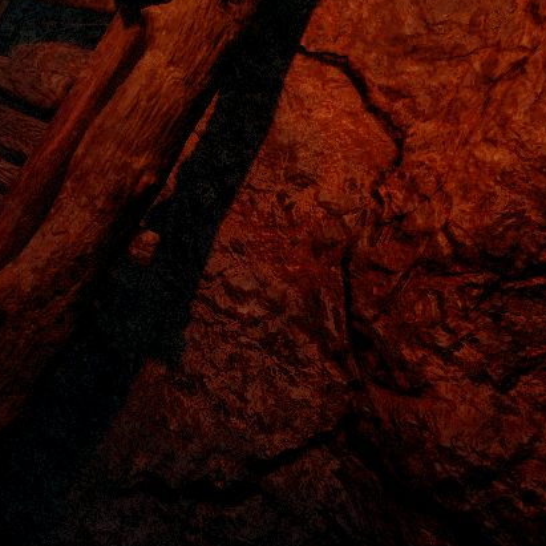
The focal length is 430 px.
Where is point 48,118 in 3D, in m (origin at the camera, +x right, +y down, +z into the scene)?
(-1.50, -1.02, 2.86)

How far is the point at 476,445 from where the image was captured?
1.65m

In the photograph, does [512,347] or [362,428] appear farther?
[362,428]

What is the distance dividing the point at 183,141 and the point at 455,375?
1.54 metres

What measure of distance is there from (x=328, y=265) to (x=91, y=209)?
1163mm

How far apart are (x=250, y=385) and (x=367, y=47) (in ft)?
6.28

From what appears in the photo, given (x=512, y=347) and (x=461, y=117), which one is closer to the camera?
(x=512, y=347)

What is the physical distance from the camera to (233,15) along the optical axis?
6.35 ft

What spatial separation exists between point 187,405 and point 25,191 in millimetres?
1382

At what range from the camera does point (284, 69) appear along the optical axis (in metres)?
2.50

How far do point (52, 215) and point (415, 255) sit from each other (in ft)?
5.15

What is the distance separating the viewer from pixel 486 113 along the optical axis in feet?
5.96

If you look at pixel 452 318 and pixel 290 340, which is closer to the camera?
pixel 452 318

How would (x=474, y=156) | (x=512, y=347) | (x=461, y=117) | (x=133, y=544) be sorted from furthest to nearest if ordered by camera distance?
1. (x=133, y=544)
2. (x=461, y=117)
3. (x=474, y=156)
4. (x=512, y=347)

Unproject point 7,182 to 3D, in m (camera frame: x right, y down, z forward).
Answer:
(-1.55, -0.52, 2.48)

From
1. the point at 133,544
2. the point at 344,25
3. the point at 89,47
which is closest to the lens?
the point at 133,544

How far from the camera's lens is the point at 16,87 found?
2696 millimetres

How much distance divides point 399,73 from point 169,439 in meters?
2.29

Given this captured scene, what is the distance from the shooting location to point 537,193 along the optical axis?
1619 millimetres

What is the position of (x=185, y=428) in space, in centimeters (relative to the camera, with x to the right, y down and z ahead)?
(-49, 87, 232)

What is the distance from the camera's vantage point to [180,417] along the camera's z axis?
92.7 inches

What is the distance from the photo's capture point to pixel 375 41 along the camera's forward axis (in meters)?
2.30

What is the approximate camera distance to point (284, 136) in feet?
8.01
